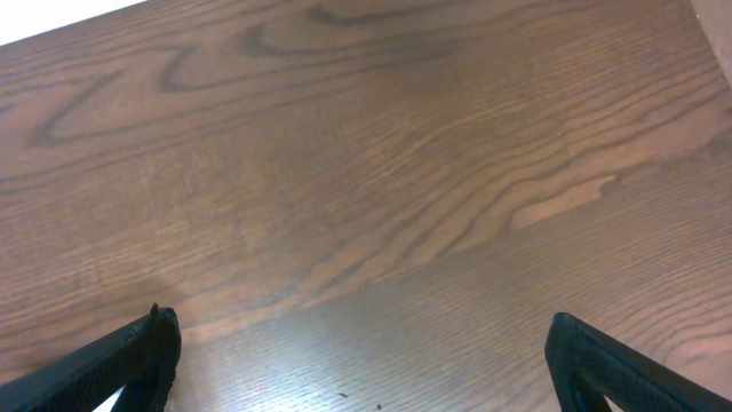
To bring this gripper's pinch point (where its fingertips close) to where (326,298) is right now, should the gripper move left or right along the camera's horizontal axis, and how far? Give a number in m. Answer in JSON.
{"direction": "left", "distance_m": 0.035}

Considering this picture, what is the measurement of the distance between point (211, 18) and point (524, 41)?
32.8 cm

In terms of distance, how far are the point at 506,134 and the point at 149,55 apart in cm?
37.4

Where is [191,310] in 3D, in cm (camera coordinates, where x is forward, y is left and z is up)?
(35.4, 16.4, -10.2)

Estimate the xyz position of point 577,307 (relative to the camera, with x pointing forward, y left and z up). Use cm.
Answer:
(36.2, -21.1, -10.1)

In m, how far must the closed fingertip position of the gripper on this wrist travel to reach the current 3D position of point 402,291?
0.273

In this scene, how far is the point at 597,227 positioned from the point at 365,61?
28.9 cm

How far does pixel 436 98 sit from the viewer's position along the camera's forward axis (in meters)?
0.380

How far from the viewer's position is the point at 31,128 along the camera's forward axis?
1.204 feet

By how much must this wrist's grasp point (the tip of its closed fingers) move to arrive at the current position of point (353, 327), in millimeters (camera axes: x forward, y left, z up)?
(261, 8, -83)

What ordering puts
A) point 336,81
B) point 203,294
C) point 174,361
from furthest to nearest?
point 336,81, point 203,294, point 174,361

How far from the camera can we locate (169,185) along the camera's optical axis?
36.5cm

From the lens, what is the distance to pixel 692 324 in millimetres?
363

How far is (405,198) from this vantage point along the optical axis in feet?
1.211

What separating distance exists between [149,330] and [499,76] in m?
0.391

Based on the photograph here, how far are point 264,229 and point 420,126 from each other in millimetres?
186

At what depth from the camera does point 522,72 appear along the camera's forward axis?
0.385 m

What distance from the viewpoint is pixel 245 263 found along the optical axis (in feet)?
1.180

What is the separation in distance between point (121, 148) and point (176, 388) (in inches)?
9.44

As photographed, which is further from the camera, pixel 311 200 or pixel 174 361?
pixel 311 200

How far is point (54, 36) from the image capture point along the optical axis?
14.80 inches

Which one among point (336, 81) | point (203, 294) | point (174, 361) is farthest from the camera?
point (336, 81)

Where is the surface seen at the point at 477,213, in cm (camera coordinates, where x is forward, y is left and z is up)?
(36.9, -11.4, -0.9)

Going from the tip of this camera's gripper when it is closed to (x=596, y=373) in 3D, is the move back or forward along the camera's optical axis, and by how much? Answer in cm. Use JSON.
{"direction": "back", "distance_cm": 1.9}

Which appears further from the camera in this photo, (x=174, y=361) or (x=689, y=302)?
(x=689, y=302)

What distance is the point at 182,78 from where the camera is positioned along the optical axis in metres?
0.376

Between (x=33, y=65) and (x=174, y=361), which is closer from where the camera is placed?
(x=174, y=361)
